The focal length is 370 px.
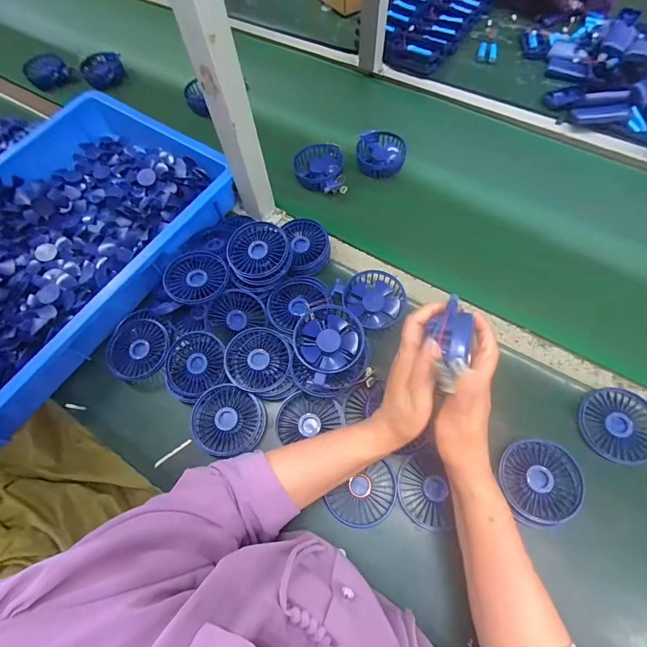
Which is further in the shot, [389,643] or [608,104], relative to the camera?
[608,104]

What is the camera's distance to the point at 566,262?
632 millimetres

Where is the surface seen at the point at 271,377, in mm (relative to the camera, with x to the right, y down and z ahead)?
(-69, 73, 482)

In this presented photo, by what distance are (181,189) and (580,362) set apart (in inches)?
24.50

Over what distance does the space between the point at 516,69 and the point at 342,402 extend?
2.495 ft

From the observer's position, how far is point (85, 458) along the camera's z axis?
1.139m

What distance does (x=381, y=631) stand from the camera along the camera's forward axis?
291 millimetres

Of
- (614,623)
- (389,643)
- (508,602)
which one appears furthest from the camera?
(614,623)

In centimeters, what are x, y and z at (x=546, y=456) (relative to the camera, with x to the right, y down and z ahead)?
(26.1, 15.6, 42.9)

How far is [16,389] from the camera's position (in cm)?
43.7

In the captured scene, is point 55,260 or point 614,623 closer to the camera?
point 614,623

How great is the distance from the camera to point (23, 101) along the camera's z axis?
722mm

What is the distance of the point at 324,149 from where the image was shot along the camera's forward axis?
637 mm

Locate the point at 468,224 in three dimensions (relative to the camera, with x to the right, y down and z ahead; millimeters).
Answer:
(274, -187, 696)

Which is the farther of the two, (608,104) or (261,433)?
(608,104)

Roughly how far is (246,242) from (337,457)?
31.4 cm

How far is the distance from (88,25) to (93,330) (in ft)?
3.589

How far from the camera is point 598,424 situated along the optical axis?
17.76 inches

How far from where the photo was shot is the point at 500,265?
690 mm

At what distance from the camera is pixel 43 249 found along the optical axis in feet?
1.712

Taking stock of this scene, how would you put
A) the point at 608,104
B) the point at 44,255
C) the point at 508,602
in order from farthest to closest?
the point at 608,104
the point at 44,255
the point at 508,602

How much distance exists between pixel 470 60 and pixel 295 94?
0.367m

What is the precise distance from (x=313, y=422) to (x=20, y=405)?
0.378 m
